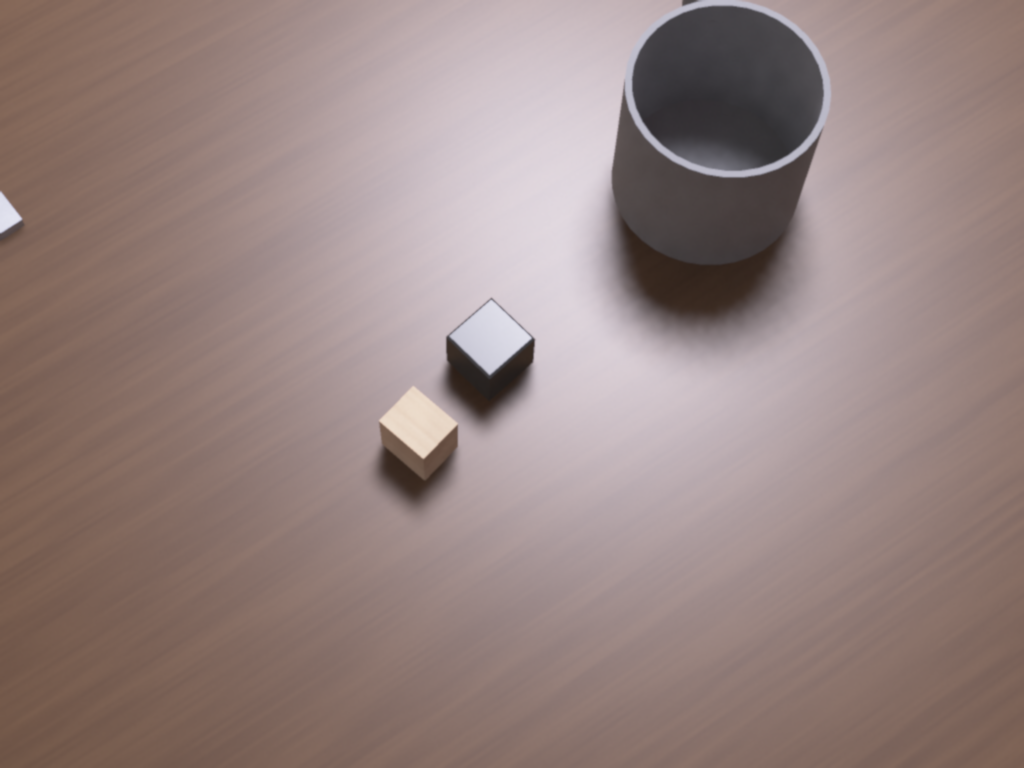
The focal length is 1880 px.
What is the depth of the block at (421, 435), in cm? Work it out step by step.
True size ≈ 3.3 cm
Endpoints: (391, 409), (446, 457)
Size in the image = √((446 - 391)² + (457 - 409)²) = 73 px
Depth = focal length · true size / size in the image = 1880 · 3.3 / 73 = 85.0 cm
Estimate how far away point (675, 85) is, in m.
0.876
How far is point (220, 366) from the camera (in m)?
0.840
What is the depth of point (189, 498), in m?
0.815
